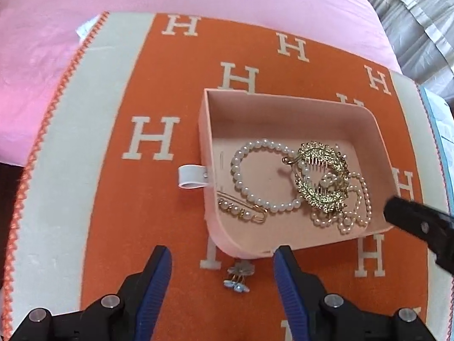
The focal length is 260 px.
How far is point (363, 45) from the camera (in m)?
0.58
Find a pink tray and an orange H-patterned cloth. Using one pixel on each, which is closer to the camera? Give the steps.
Pink tray: at (233, 118), depth ~ 23.0 cm
Orange H-patterned cloth: at (100, 196), depth ~ 20.3 cm
Compare the depths: 20.3 < 23.0
Answer: orange H-patterned cloth
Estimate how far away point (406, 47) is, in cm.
105.7
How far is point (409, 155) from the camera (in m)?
0.29
